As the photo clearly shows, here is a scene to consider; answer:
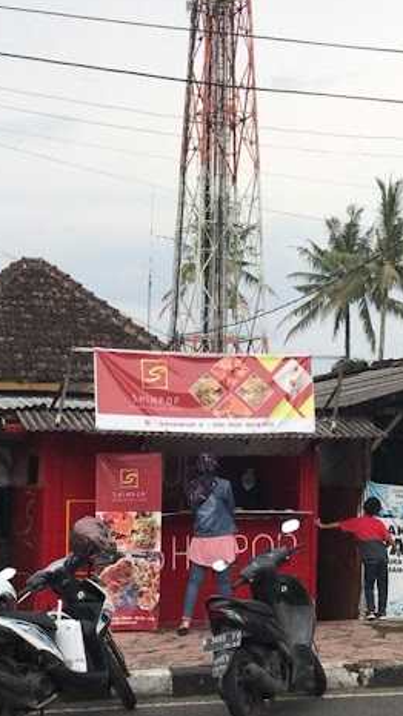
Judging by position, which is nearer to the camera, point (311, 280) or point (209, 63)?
point (209, 63)

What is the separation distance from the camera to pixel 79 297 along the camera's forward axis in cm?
2327

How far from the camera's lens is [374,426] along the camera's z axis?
12.8 metres

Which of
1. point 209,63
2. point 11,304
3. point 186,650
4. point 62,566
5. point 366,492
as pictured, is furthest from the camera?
point 209,63

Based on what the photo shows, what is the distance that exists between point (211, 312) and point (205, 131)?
16.7 feet

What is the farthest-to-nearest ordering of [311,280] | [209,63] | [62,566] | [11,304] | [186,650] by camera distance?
1. [311,280]
2. [209,63]
3. [11,304]
4. [186,650]
5. [62,566]

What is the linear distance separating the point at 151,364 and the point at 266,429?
54.3 inches

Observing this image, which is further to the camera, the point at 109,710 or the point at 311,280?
the point at 311,280

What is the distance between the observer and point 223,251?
32.2m

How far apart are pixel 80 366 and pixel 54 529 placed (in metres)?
9.77

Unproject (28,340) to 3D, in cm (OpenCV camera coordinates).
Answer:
(-328, -33, 2173)

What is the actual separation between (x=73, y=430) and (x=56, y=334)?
420 inches

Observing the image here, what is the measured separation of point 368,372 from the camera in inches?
718

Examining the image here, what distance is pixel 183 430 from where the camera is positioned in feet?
38.1

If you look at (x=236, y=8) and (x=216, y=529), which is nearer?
(x=216, y=529)

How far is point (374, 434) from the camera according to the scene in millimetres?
12579

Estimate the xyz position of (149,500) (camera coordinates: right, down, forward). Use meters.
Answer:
(-0.53, 1.47, 11.77)

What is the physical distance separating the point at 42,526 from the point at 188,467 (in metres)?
2.04

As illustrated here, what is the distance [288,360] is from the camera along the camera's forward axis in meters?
12.1

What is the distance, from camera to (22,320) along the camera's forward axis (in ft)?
72.6

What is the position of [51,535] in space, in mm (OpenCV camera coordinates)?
(-1583, 1874, 11960)

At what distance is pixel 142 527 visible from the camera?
11.7 meters

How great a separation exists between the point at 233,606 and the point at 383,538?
4.72 m
